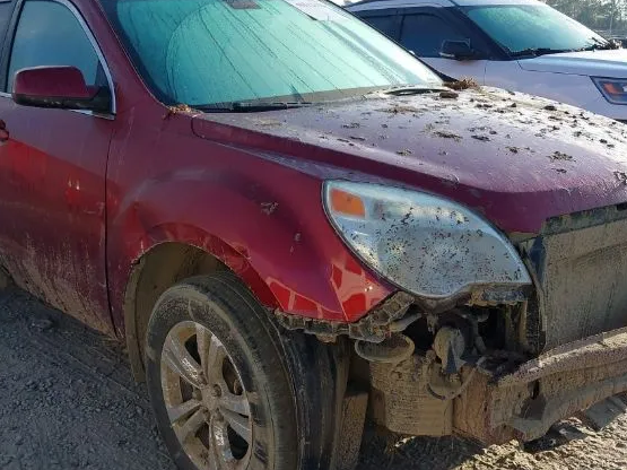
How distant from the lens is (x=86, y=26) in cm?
331

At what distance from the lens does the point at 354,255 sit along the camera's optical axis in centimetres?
220

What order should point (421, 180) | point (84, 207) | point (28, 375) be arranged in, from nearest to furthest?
point (421, 180), point (84, 207), point (28, 375)

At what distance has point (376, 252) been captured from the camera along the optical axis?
2.20 metres

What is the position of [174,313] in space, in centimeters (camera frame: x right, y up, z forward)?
(-49, -27, 270)

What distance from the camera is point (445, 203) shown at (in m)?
2.28

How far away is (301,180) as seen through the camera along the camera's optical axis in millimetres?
2342

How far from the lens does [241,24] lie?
11.5ft

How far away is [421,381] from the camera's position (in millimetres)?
2293

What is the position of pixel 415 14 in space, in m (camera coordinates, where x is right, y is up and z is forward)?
(1.09, 2.38, 8.41)

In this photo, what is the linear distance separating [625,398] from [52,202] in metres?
2.39

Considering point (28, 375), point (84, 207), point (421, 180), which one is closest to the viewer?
point (421, 180)

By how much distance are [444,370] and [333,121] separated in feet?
3.45

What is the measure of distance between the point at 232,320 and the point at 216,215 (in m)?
0.34

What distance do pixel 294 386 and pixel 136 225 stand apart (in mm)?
900

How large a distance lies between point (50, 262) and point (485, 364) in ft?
6.84

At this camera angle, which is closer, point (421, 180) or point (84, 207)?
point (421, 180)

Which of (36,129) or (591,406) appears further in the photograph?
(36,129)

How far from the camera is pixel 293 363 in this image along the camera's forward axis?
2.36m

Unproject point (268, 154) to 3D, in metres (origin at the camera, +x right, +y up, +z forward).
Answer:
(-0.15, 0.26, 2.50)

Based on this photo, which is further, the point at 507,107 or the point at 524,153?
the point at 507,107

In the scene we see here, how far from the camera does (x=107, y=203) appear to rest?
2990 millimetres

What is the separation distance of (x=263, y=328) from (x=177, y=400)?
65cm
